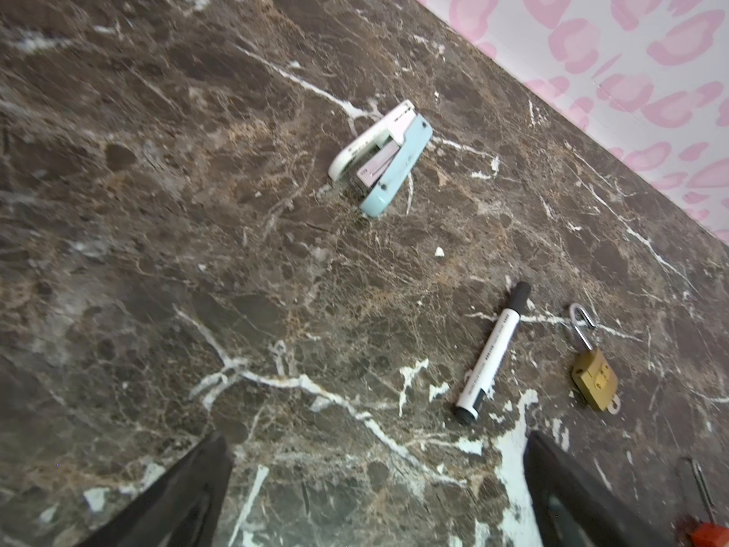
distance between the surface at (x=549, y=504) and the surface at (x=711, y=162) ... 694 millimeters
the surface at (x=367, y=424) depth estimate ... 210 millimeters
range to the surface at (x=685, y=38) ... 362 millimeters
the surface at (x=711, y=162) observed depth ... 483 millimeters
the surface at (x=484, y=377) depth from viewpoint ... 241 millimeters
the surface at (x=367, y=424) ↔ the surface at (x=484, y=377) distance ... 100 millimeters
